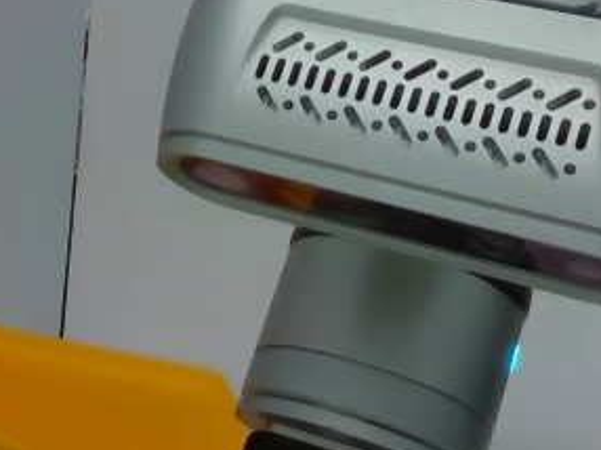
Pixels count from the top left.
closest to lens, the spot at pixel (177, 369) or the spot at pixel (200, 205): the spot at pixel (177, 369)
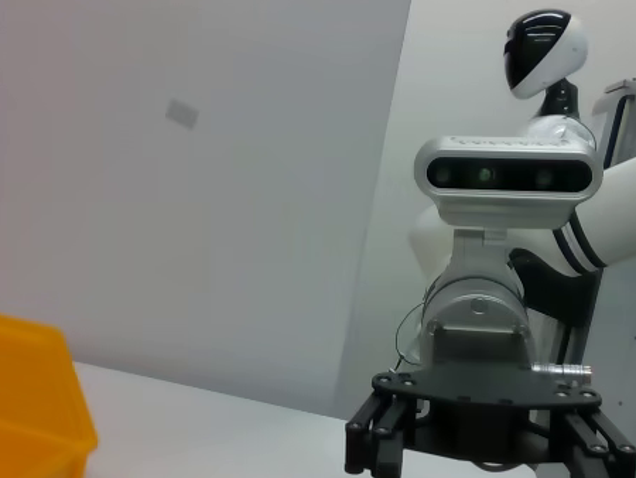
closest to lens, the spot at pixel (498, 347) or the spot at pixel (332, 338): the spot at pixel (498, 347)
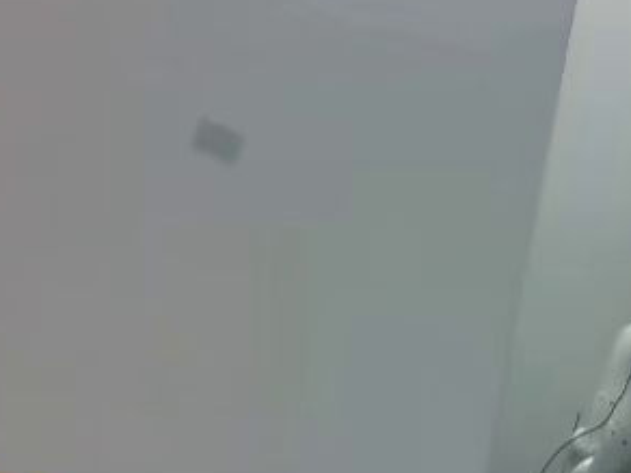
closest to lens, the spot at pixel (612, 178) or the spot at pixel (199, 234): the spot at pixel (199, 234)
